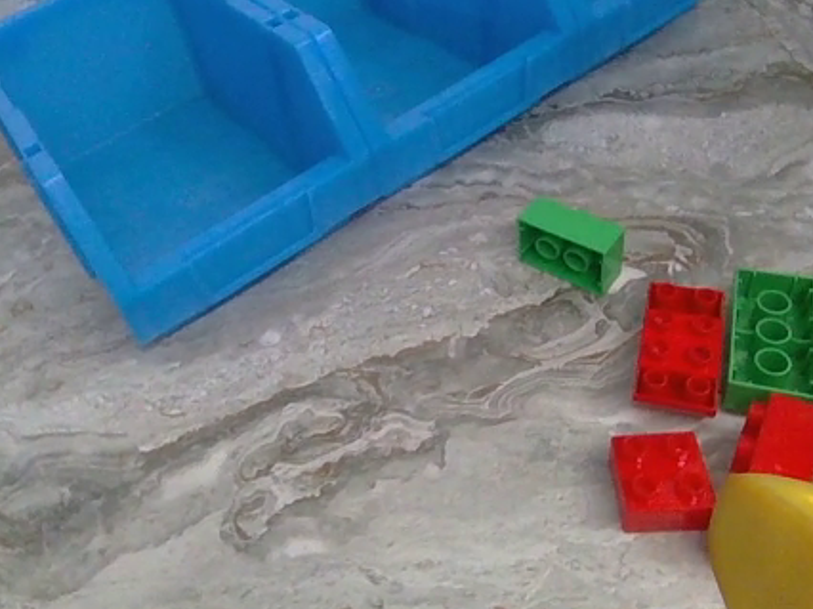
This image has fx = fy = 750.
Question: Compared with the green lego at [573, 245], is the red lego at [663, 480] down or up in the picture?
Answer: down

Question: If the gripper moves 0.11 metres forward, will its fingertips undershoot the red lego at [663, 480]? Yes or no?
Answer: yes

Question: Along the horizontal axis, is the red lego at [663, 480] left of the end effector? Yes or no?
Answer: no

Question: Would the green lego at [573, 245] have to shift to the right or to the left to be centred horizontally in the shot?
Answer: left

